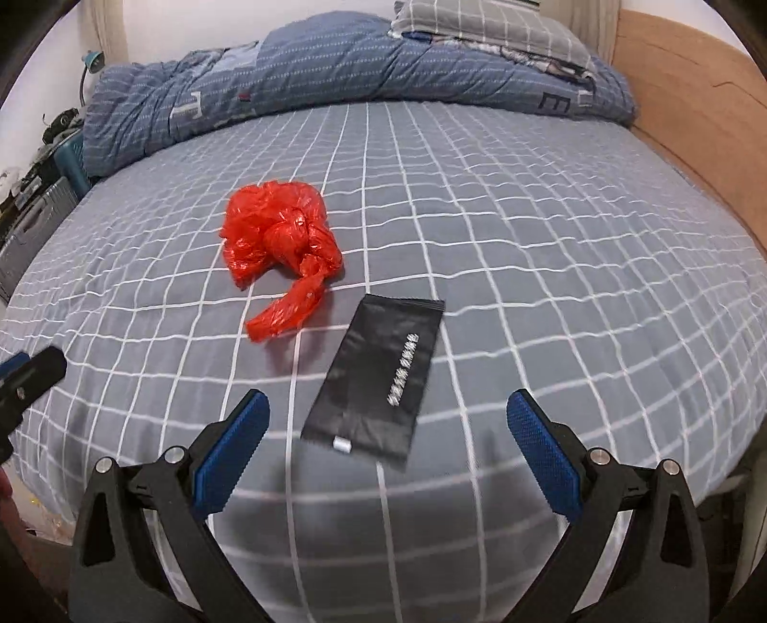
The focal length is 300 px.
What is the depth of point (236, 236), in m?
0.213
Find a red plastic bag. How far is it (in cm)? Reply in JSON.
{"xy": [273, 221], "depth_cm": 21.3}
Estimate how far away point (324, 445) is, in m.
0.146
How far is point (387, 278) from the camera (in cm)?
22.6
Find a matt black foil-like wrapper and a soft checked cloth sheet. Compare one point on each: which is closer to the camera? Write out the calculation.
Matt black foil-like wrapper: pixel (366, 407), depth: about 16.0 cm
Soft checked cloth sheet: pixel (592, 282), depth: about 22.6 cm
Comparison: 16.0 < 22.6
Closer: matt black foil-like wrapper
